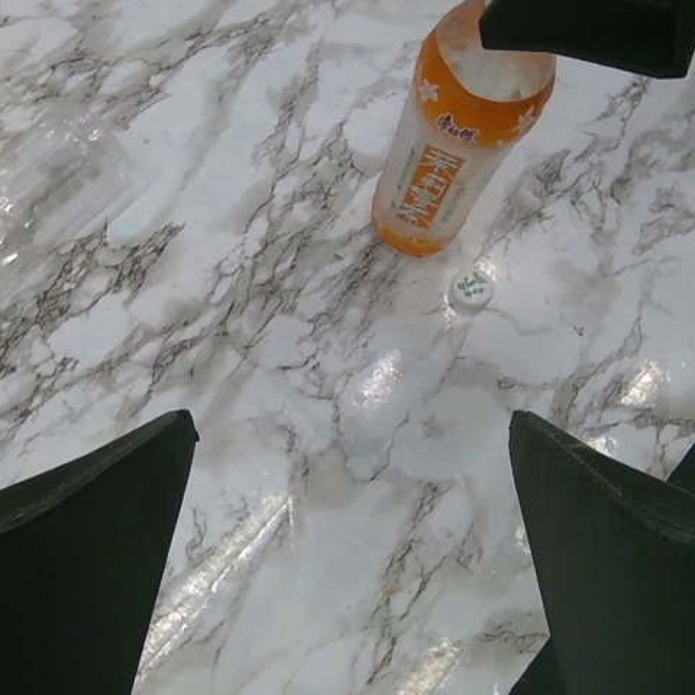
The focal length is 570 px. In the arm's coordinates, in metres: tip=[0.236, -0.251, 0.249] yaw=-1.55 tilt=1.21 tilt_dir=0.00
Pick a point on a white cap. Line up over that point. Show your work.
White cap: at (471, 293)
Where the gripper would land: (349, 501)
Gap right in the picture ≈ 0.087 m
Gap up in the picture ≈ 0.146 m
Picture right, in the arm's axes = (cos(yaw), sin(yaw)) = (cos(-1.55), sin(-1.55)) = (0.021, -1.000)
Picture up, in the arm's axes = (-sin(yaw), cos(yaw)) = (1.000, 0.021)
Move = gap right * picture right + gap up * picture up = 0.087 * (0.021, -1.000) + 0.146 * (1.000, 0.021) = (0.148, -0.084) m
Goal = tip + move = (0.236, -0.251) + (0.148, -0.084) = (0.384, -0.335) m
Length of the move = sqrt(0.148^2 + (-0.084)^2) = 0.170 m
Lined up already (within 0.02 m)? 0.170 >= 0.02, so no
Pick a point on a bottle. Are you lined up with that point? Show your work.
Bottle: at (477, 100)
Where the gripper would land: (349, 501)
Gap right in the picture ≈ 0.055 m
Gap up in the picture ≈ 0.156 m
Picture right, in the arm's axes = (cos(yaw), sin(yaw)) = (cos(-1.55), sin(-1.55)) = (0.021, -1.000)
Picture up, in the arm's axes = (-sin(yaw), cos(yaw)) = (1.000, 0.021)
Move = gap right * picture right + gap up * picture up = 0.055 * (0.021, -1.000) + 0.156 * (1.000, 0.021) = (0.157, -0.052) m
Goal = tip + move = (0.236, -0.251) + (0.157, -0.052) = (0.393, -0.303) m
Length of the move = sqrt(0.157^2 + (-0.052)^2) = 0.165 m
Lined up (within 0.02 m)? 0.165 >= 0.02, so no
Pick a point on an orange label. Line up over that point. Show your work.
Orange label: at (437, 167)
Where the gripper would land: (349, 501)
Gap right in the picture ≈ 0.046 m
Gap up in the picture ≈ 0.161 m
Picture right, in the arm's axes = (cos(yaw), sin(yaw)) = (cos(-1.55), sin(-1.55)) = (0.021, -1.000)
Picture up, in the arm's axes = (-sin(yaw), cos(yaw)) = (1.000, 0.021)
Move = gap right * picture right + gap up * picture up = 0.046 * (0.021, -1.000) + 0.161 * (1.000, 0.021) = (0.162, -0.043) m
Goal = tip + move = (0.236, -0.251) + (0.162, -0.043) = (0.398, -0.294) m
Length of the move = sqrt(0.162^2 + (-0.043)^2) = 0.168 m
Lined up already (within 0.02 m)? 0.168 >= 0.02, so no
